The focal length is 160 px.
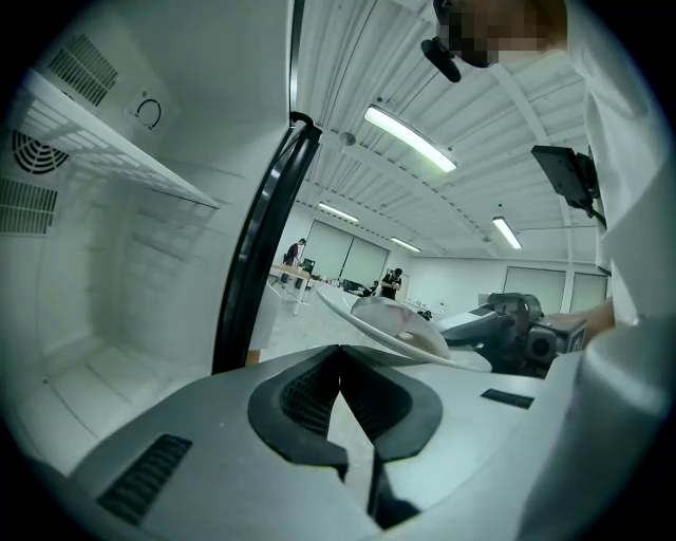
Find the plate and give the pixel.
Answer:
(362,325)

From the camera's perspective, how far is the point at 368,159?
4031 millimetres

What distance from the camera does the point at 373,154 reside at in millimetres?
4028
